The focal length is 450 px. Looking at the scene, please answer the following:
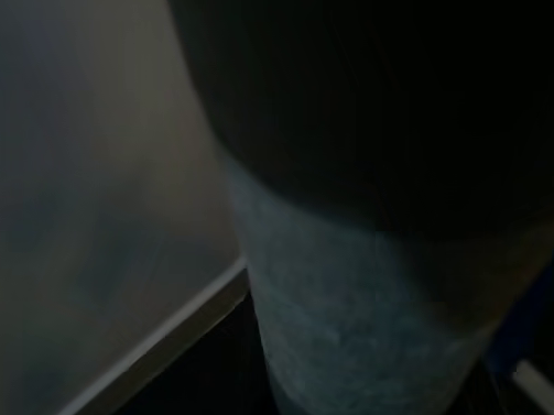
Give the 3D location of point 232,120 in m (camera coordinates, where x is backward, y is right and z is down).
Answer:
(-0.044, -0.004, -0.008)

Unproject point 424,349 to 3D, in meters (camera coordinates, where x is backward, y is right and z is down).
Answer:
(-0.051, 0.017, 0.016)

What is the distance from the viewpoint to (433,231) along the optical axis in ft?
0.14

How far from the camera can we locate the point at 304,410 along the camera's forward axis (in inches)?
2.42

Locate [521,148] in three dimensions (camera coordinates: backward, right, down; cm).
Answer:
(-3.8, 2.1, -0.5)

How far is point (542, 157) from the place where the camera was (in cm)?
3.9

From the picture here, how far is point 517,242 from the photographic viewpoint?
0.141 feet

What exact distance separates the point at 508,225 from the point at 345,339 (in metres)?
0.02

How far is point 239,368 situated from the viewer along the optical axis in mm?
66

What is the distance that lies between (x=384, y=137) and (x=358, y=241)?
0.036 feet

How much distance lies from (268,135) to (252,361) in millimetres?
39

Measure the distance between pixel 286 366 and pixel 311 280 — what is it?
17 millimetres

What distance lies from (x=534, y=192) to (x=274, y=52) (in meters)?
0.03

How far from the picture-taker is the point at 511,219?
0.136 ft

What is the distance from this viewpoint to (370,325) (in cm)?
5.0

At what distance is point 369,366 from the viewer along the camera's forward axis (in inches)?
2.11

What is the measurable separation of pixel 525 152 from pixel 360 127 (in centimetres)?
1.5

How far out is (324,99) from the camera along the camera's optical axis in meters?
0.04
